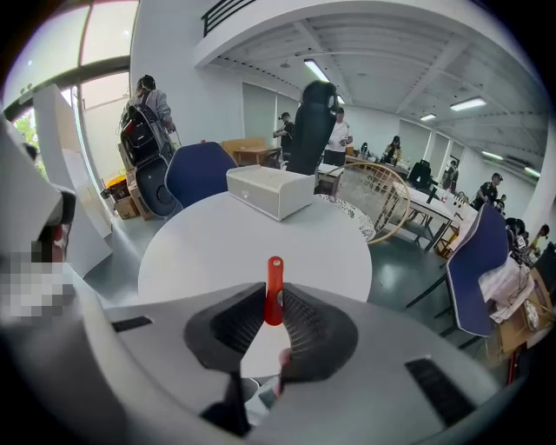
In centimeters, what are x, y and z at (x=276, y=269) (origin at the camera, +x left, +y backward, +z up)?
(-0.1, -12.6, -5.0)

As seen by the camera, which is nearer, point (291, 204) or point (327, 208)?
point (291, 204)

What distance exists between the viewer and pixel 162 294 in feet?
0.503

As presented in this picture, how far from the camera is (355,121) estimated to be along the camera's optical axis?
366.3cm

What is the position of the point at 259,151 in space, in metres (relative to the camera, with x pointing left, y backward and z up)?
(0.373, -2.753, 1.547)

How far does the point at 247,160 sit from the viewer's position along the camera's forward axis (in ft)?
9.822

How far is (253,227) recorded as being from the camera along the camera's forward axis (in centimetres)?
28.7

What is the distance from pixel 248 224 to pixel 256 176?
0.144 m

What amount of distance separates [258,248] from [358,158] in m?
5.603

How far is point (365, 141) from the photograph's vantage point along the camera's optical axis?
3.910 meters

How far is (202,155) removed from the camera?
701 mm

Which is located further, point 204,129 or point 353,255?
point 204,129

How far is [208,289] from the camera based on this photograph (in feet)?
0.557

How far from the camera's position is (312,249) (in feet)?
0.750

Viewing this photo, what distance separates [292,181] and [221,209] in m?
0.217

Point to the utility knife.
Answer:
[274,291]

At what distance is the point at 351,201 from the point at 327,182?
1.353 metres

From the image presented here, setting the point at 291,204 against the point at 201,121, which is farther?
the point at 201,121
